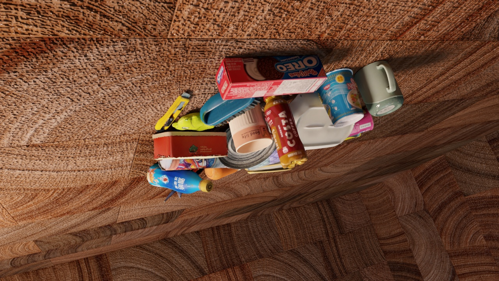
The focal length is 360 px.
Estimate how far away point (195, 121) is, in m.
0.78
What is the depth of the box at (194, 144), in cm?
85.5
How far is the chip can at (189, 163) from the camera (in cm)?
96.6
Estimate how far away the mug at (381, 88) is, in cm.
81.3
